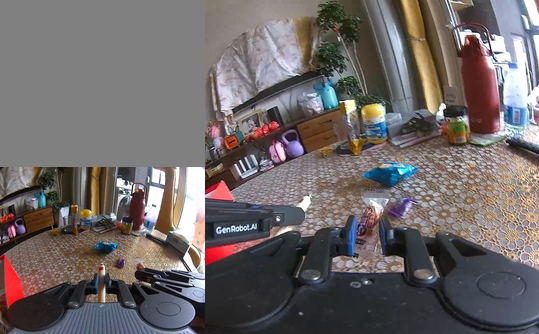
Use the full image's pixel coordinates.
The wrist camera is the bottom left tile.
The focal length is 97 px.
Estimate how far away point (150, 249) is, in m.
0.41
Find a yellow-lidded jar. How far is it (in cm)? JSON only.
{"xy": [85, 219], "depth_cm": 47.4}
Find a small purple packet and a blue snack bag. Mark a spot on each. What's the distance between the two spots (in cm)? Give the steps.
Small purple packet: pixel (120, 262), depth: about 31.9 cm
Blue snack bag: pixel (105, 246), depth: about 35.3 cm
Gap across the image: about 7.4 cm
Depth gap = 35.3 - 31.9 = 3.4 cm
Straight-line distance = sqrt(gap across the image^2 + depth gap^2) = sqrt(7.4^2 + 3.4^2) = 8.1 cm
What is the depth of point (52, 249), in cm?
36.9
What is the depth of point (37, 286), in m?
0.23
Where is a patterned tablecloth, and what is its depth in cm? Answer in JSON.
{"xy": [51, 257], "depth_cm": 33.1}
